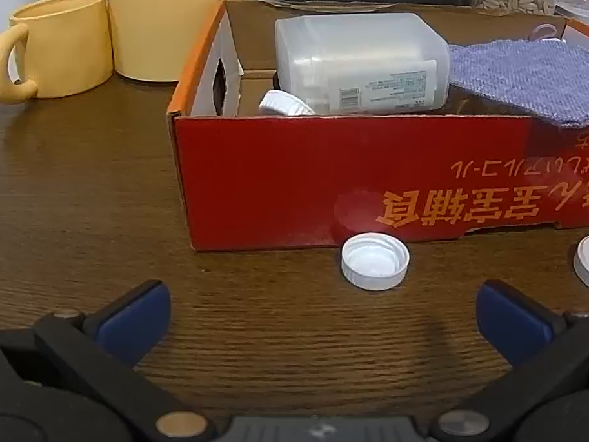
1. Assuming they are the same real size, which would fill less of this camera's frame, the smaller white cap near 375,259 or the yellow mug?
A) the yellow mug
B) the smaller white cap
A
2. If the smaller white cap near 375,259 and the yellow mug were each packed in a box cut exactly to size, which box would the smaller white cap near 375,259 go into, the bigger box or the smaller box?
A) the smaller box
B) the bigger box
A
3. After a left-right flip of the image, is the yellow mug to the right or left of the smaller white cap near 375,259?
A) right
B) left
A
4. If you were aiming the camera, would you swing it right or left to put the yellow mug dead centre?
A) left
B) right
A
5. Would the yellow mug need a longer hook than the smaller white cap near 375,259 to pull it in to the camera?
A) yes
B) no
A
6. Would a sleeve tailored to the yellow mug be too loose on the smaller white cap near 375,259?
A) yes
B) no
A
